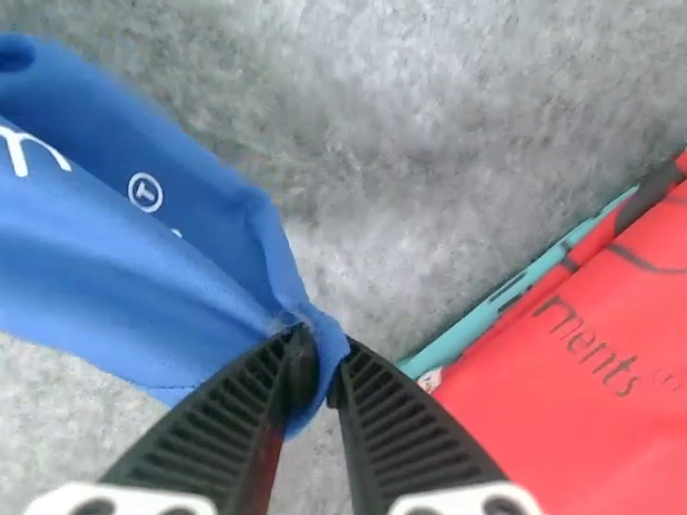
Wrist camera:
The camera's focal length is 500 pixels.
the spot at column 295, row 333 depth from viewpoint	12.8 cm
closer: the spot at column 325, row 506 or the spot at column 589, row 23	The spot at column 589, row 23
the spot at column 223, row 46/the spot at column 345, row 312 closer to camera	The spot at column 223, row 46
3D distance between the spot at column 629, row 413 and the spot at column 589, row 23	14.8 cm
